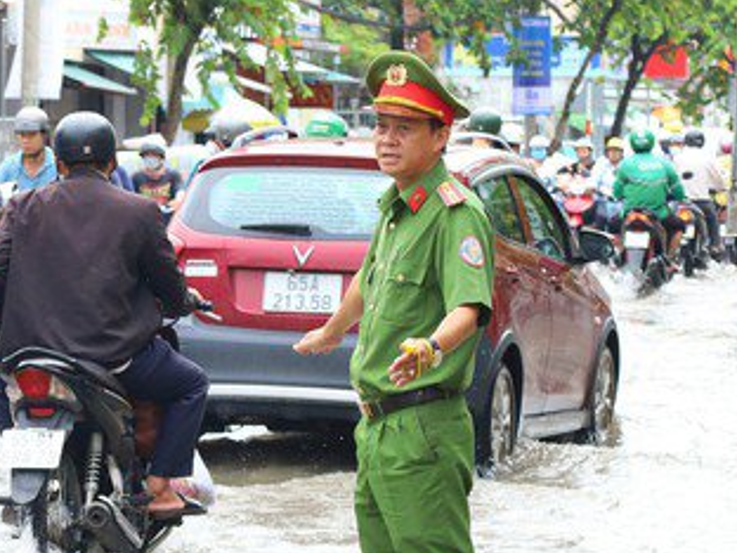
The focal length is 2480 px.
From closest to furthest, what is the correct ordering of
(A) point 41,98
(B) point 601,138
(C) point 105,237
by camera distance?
(C) point 105,237
(A) point 41,98
(B) point 601,138

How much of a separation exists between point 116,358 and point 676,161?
1085 inches

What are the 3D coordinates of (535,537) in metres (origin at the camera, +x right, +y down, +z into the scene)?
(0.67, 1.06, 10.08)

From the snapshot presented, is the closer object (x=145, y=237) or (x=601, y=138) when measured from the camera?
(x=145, y=237)

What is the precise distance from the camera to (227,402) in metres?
11.3

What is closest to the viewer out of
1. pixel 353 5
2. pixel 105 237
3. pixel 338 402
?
pixel 105 237

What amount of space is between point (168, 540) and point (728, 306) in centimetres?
1644

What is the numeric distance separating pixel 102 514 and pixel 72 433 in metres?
0.29

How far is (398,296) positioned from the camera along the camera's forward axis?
6.51 m

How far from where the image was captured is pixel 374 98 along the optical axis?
6702 mm

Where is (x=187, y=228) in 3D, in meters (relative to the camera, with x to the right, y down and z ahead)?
(-0.84, -0.23, 11.50)

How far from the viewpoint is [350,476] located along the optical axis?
11631 mm

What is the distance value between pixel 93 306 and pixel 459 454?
236cm

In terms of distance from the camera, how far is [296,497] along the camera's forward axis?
432 inches

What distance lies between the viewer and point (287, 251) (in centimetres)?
1125

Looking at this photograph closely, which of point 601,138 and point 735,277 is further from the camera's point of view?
point 601,138

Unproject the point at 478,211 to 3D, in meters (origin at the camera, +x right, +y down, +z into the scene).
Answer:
(0.29, -0.17, 6.50)

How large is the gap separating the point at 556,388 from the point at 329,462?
124 cm

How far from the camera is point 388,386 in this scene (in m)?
6.42

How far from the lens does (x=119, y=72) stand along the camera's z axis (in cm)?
4152

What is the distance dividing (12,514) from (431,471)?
8.86 ft

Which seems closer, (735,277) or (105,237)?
(105,237)

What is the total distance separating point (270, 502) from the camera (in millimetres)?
10849
